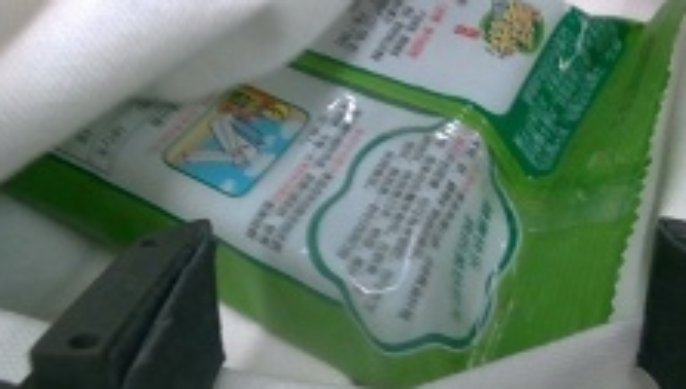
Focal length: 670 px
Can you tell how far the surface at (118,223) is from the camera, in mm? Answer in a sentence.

It's 131 mm away.

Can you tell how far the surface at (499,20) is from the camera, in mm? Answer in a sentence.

It's 158 mm away.

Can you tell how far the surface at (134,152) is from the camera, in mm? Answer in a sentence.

It's 136 mm away.

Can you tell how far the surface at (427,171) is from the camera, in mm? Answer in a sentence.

It's 135 mm away.

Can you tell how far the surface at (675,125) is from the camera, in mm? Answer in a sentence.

It's 154 mm away.

